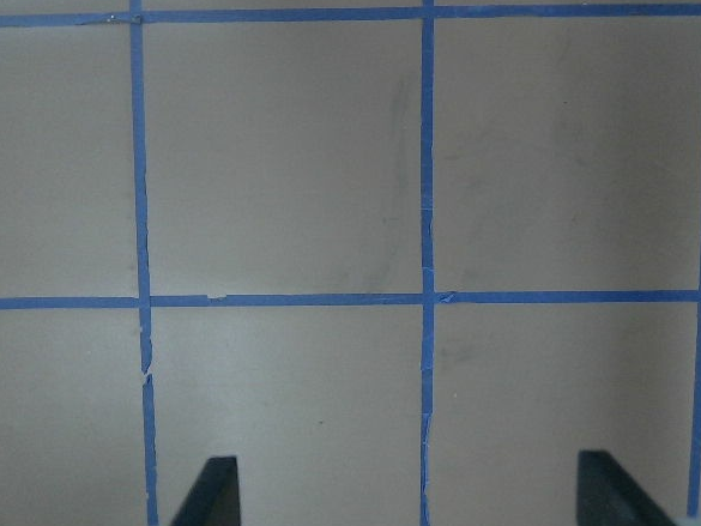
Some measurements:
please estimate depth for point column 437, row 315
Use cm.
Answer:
47.8 cm
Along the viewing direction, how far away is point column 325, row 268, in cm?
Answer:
47.7 cm
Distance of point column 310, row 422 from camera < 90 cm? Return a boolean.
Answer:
true
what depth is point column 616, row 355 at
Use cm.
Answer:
47.6 cm
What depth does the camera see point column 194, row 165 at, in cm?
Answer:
47.2 cm
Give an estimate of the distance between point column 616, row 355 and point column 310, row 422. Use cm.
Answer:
27.2 cm
